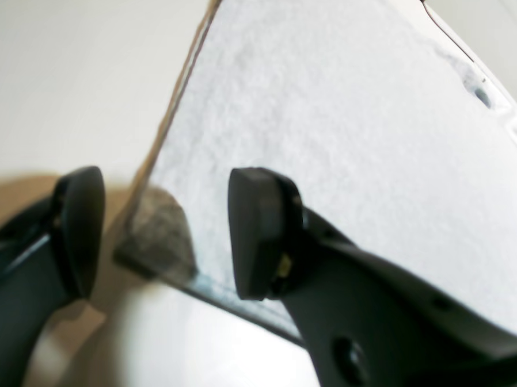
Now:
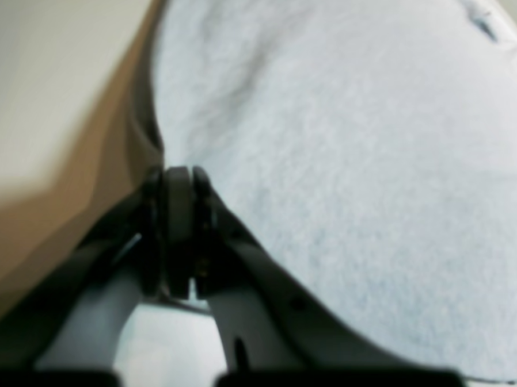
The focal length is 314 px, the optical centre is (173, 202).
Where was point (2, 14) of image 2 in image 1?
[67, 15]
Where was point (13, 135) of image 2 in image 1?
[70, 132]
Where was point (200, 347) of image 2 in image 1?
[246, 376]
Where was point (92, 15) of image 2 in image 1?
[150, 28]
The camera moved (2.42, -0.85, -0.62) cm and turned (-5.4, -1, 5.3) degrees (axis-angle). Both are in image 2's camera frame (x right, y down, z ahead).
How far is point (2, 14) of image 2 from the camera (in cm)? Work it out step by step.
Match in image 1: (67, 15)
Lens distortion: small
With the camera's turn undone = (67, 15) rotated by (5.4, 1, -5.3) degrees = (48, -15)
Shift in x = 48 - 2 = 46 px
Pixels from centre = 48 - 173 = -125 px
Depth = (focal length · move right - pixels from centre · move ahead) / shift = (314 · 2.42 - (-125) · (-0.62)) / 46 = (759.88 - 77.5) / 46 = 682.38 / 46 = 14.8 cm
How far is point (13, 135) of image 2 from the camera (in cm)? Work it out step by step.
Match in image 1: (70, 132)
Lens distortion: small
With the camera's turn undone = (70, 132) rotated by (5.4, 1, -5.3) degrees = (66, 111)
Shift in x = 66 - 13 = 53 px
Pixels from centre = 66 - 173 = -107 px
Depth = (focal length · move right - pixels from centre · move ahead) / shift = (314 · 2.42 - (-107) · (-0.62)) / 53 = (759.88 - 66.34) / 53 = 693.54 / 53 = 13.1 cm
